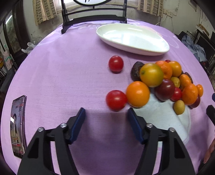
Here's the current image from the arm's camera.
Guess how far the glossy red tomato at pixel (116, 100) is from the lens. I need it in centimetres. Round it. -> Approximately 11 centimetres.
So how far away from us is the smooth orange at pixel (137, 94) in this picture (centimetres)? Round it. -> About 11 centimetres from the camera.
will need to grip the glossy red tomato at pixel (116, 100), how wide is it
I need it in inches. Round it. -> About 1 inch, judging by the image.
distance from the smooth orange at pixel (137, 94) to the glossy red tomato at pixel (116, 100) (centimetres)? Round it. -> Looks like 3 centimetres.
